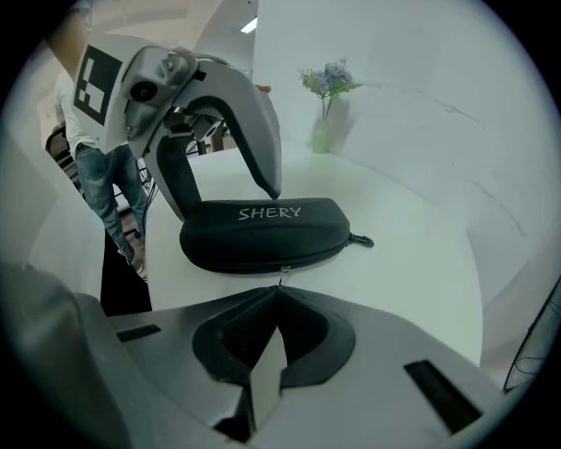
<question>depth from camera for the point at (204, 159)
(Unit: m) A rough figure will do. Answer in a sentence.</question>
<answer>The estimated depth of the point at (204, 159) from the camera is 0.38 meters.</answer>
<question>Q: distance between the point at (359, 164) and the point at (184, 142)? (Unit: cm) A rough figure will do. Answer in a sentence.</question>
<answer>The actual distance between the point at (359, 164) and the point at (184, 142) is close to 52 centimeters.</answer>
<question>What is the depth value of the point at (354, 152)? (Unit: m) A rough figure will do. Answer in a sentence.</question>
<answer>The point at (354, 152) has a depth from the camera of 0.42 meters.</answer>
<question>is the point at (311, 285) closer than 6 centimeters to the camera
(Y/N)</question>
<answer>N</answer>
